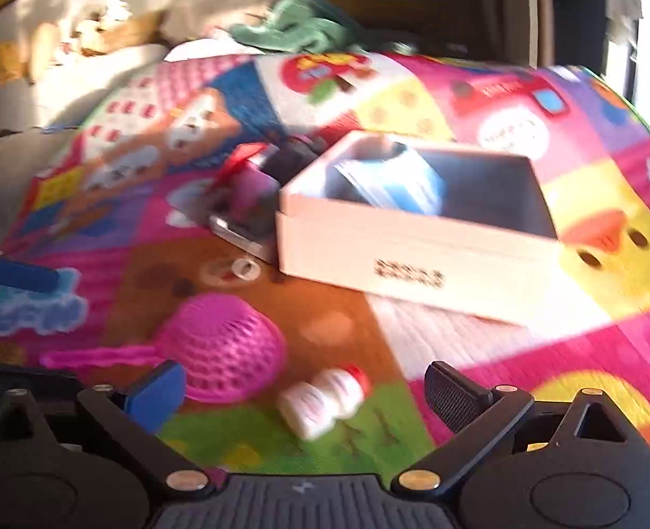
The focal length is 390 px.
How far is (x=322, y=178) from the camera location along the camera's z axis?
0.339 meters

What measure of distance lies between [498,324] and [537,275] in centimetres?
4.8

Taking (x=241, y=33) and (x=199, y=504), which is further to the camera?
(x=241, y=33)

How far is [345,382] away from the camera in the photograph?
0.194 m

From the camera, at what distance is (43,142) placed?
1.112m

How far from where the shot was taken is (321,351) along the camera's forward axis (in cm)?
24.5

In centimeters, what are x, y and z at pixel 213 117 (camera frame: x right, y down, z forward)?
(-17.6, -23.8, 58.6)

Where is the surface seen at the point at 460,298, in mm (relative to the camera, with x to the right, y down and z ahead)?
(96, 24, 267)

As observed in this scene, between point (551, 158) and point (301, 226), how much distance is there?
0.336m

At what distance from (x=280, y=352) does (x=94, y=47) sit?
158.6 centimetres

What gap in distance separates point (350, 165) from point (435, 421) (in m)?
0.221

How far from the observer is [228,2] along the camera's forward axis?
982mm

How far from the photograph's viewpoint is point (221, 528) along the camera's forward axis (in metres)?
0.042

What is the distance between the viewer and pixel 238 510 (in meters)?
0.047

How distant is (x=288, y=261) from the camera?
30.5cm

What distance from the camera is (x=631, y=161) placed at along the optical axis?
0.391 m

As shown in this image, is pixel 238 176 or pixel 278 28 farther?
pixel 278 28

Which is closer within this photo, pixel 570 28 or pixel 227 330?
pixel 227 330

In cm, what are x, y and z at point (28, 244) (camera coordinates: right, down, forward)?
(-42.5, -3.0, 45.0)

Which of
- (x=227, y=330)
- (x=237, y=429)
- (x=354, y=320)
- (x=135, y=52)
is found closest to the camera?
(x=237, y=429)

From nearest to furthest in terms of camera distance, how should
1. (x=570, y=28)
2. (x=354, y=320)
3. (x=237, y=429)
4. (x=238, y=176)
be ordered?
(x=237, y=429), (x=354, y=320), (x=238, y=176), (x=570, y=28)

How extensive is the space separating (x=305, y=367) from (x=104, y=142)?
0.665 meters

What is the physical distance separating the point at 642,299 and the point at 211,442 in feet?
1.237
